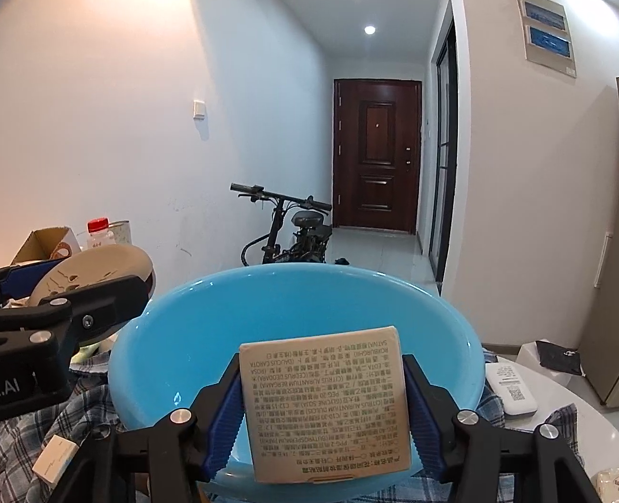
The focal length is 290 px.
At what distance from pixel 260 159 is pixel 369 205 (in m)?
2.27

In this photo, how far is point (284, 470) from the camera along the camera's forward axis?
8.0cm

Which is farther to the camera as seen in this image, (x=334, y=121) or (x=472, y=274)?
(x=334, y=121)

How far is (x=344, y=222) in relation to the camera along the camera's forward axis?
404.1 centimetres

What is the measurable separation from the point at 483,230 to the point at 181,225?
139.5cm

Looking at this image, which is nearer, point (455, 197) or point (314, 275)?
point (314, 275)

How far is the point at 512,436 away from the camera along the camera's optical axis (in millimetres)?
57

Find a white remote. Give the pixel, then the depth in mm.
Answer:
[511,388], 258 mm

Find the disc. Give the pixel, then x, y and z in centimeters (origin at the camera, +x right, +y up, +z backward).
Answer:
[95,266], at (-10.8, -0.4, -11.8)

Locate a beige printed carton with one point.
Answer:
[324, 399]

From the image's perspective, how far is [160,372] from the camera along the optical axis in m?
0.21

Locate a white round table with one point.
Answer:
(609, 438)

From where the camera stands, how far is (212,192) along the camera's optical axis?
142.9 cm

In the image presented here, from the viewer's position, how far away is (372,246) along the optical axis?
3328 millimetres

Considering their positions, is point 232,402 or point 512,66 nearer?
point 232,402

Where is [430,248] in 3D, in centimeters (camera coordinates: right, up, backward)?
(128.0, 4.7, -293.1)

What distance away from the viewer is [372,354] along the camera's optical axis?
95 mm

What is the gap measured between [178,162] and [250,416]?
1.28 meters

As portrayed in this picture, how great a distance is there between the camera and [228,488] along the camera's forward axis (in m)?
0.09

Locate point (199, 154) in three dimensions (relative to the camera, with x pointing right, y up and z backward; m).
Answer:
(-0.527, 0.473, -1.282)

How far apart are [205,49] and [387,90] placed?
2.91 metres

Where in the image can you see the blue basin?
(275, 305)
